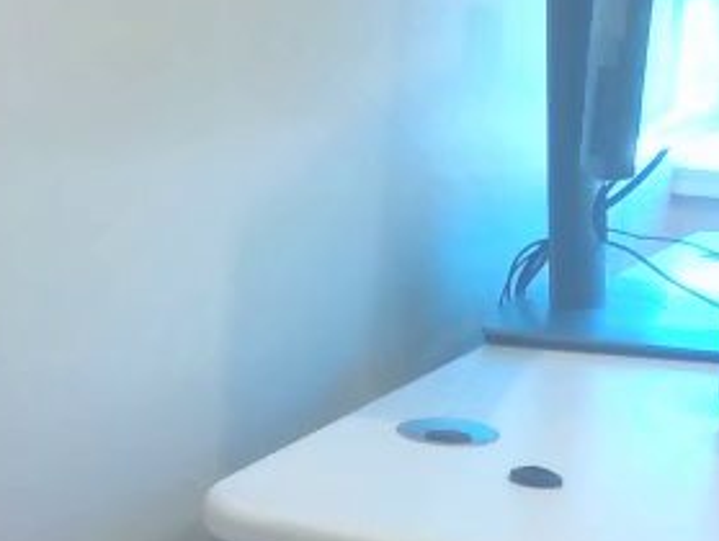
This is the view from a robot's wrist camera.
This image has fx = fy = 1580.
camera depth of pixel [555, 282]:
130.5 centimetres
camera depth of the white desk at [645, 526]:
85.2 centimetres
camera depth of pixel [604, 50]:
102.2 centimetres
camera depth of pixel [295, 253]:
105.6 centimetres
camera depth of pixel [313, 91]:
104.6 centimetres
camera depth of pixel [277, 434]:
106.8 centimetres
